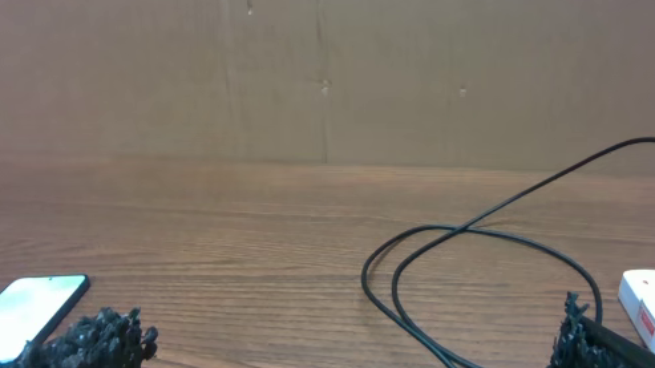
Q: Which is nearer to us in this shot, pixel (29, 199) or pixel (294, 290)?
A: pixel (294, 290)
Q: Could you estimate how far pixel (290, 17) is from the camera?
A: about 59.2 cm
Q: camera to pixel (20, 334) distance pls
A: about 36.5 cm
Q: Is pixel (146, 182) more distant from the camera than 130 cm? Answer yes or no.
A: no
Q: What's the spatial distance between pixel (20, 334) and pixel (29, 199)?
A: about 32.4 cm
